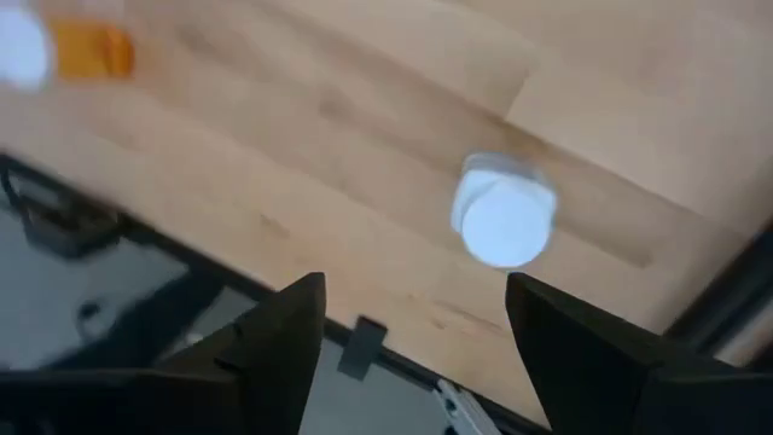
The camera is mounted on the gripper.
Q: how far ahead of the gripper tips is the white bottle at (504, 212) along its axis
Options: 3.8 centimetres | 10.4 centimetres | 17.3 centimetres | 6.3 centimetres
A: 6.3 centimetres
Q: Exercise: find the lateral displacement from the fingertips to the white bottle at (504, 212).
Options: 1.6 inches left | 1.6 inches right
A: 1.6 inches right
